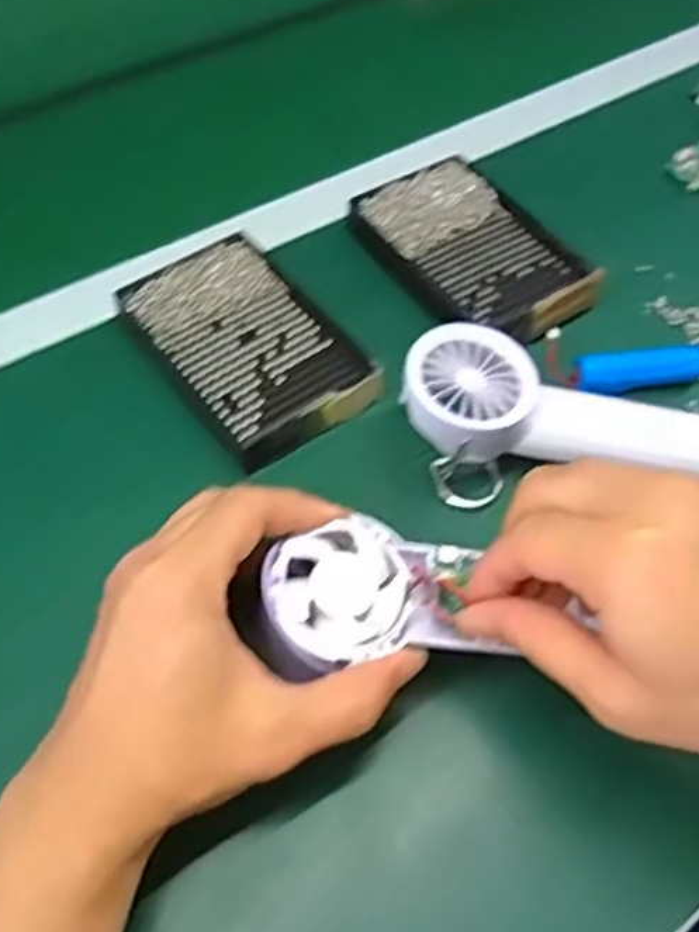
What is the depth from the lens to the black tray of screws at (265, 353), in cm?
45.3
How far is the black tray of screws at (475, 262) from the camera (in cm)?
49.7
